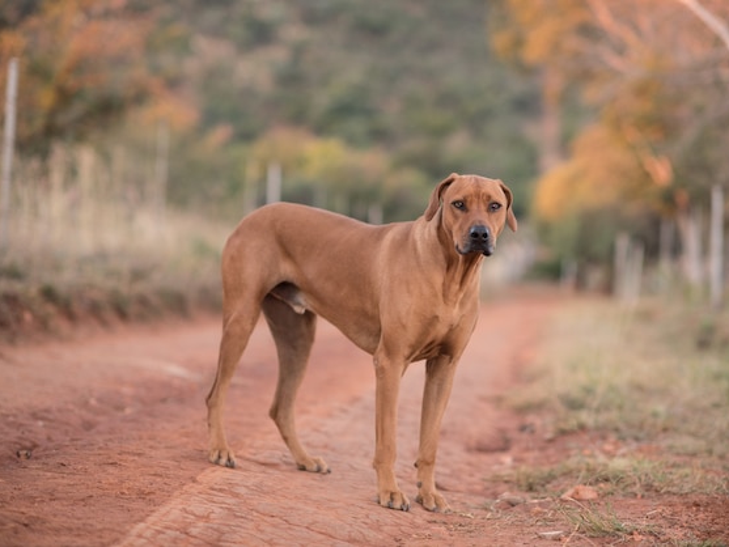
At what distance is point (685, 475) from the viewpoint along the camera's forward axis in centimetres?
587

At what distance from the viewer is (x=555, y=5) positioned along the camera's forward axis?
26.1 metres

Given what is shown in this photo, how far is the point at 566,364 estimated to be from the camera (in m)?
11.2

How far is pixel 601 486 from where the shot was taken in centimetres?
576

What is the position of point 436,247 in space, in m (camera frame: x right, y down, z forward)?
(0.41, -0.15, 5.19)

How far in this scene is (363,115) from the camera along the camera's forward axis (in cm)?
6407

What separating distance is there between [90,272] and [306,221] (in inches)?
259

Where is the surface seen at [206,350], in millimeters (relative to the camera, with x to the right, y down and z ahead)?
(-1883, 911, 10856)

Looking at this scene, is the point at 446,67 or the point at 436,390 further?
the point at 446,67

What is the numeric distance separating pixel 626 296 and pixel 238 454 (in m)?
21.2

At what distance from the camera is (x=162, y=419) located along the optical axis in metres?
6.73

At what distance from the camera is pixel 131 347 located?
33.6 feet

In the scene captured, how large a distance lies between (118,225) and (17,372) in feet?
24.3

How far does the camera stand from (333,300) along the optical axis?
5715 millimetres

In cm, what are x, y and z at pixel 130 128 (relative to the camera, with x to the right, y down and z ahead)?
(-625, -386, 2438)

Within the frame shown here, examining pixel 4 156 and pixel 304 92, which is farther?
pixel 304 92

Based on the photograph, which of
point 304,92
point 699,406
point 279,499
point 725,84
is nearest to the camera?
point 279,499

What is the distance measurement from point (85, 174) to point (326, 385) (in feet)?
21.1

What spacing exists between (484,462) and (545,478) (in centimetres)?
86

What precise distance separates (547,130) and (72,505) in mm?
65969

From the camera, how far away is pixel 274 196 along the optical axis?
1868cm

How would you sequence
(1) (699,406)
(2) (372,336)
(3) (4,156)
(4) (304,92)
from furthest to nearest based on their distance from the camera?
(4) (304,92), (3) (4,156), (1) (699,406), (2) (372,336)

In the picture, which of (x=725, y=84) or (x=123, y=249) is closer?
(x=123, y=249)
